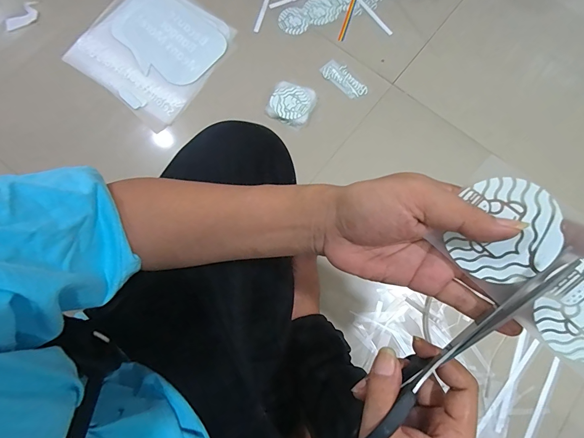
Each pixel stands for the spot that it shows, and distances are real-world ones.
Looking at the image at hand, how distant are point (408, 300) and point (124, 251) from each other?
17.81 inches

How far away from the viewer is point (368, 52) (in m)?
0.695

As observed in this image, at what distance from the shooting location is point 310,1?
733mm

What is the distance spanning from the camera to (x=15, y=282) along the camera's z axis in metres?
0.213

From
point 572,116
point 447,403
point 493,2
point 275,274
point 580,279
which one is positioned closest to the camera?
point 580,279

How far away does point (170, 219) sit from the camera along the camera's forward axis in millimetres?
304

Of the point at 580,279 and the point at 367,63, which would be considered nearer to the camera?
the point at 580,279

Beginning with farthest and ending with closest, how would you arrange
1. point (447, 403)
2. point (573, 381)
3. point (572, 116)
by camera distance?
point (572, 116)
point (573, 381)
point (447, 403)

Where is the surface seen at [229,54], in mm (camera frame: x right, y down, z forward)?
(-127, -341, 713)

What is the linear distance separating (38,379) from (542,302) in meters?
0.329

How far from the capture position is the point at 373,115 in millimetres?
662

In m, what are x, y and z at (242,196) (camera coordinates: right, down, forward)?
(-0.040, -0.019, 0.290)

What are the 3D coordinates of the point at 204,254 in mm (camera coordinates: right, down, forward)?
(-80, 33, 321)

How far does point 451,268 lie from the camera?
0.753ft

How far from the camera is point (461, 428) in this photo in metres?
0.228

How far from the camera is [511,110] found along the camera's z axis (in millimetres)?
613

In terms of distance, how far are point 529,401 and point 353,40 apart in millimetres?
763

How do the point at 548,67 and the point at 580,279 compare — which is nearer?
the point at 580,279

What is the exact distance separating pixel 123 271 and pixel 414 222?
0.263 meters

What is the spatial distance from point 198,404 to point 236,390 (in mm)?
41

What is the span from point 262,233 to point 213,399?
0.221 metres

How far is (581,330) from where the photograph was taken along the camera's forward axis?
0.186 meters

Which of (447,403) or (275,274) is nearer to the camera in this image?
(447,403)
